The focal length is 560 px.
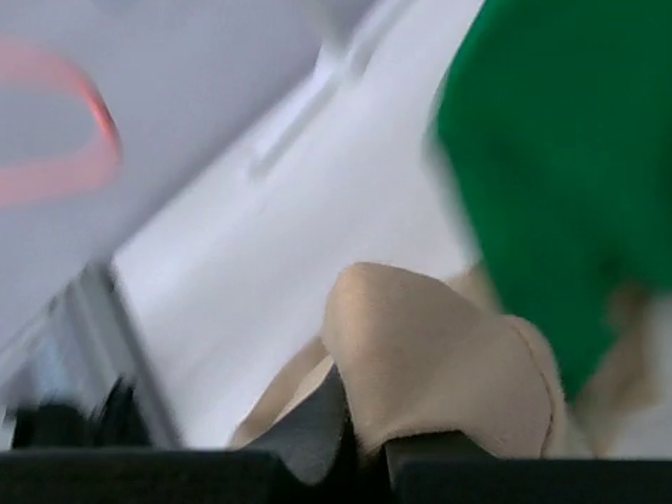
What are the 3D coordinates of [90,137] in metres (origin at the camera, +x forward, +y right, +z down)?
(0.668, -0.282, -0.131)

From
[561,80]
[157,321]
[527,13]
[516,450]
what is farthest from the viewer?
[157,321]

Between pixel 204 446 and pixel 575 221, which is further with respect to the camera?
pixel 204 446

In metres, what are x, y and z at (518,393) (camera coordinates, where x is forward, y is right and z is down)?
(0.106, 0.036, 0.028)

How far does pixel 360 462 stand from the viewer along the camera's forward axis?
2.95 inches

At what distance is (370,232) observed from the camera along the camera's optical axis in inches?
21.86

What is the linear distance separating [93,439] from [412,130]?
0.421 meters

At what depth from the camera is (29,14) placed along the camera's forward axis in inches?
22.28

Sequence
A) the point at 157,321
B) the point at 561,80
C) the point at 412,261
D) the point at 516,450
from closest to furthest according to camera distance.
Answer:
the point at 516,450 < the point at 561,80 < the point at 412,261 < the point at 157,321

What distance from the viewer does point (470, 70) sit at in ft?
0.595

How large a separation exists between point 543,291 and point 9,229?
2.126 ft

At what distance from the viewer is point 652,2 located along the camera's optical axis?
0.678ft

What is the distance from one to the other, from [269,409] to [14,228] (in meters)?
0.406

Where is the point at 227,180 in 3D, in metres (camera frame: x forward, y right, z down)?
(0.694, -0.131, -0.086)

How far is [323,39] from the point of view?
2.226 ft

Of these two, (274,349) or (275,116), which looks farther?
(275,116)

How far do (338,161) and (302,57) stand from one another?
20.0 cm

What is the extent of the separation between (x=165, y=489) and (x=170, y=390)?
23.52 inches

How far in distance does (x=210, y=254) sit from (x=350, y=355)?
1.855 feet

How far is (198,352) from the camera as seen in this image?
595mm

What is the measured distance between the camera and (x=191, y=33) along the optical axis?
25.72 inches

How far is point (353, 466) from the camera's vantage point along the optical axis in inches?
2.87

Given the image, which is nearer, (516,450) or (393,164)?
(516,450)
